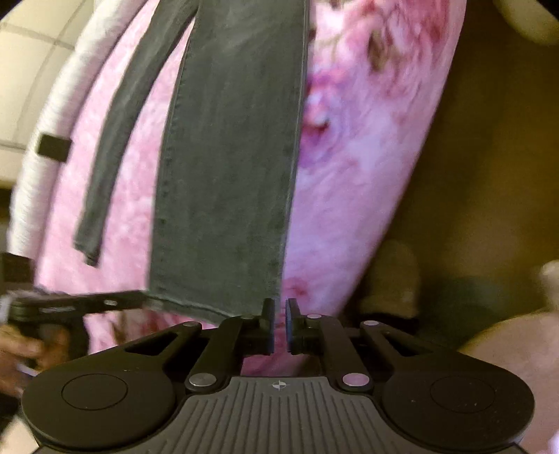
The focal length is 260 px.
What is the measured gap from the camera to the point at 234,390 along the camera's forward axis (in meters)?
0.054

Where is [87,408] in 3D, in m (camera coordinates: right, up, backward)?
(-0.041, -0.037, -0.038)

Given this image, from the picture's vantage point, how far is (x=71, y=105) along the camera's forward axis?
1.829ft

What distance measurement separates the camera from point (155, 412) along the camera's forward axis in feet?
0.144

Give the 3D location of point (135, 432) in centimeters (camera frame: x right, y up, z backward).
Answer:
(-2.8, -3.9, -3.7)

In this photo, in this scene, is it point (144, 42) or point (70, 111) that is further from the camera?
point (70, 111)

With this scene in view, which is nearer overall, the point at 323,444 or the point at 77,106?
the point at 323,444

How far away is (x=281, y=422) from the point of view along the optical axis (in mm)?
45

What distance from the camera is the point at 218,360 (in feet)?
0.208

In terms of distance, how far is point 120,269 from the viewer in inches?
14.60

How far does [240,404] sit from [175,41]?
1.673 ft

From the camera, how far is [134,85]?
0.377 metres

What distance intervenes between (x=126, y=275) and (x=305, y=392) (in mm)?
385

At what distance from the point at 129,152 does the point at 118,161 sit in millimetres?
36

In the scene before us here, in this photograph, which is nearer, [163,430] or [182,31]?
[163,430]

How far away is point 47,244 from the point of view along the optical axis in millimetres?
669

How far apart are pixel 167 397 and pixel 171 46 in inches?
19.77
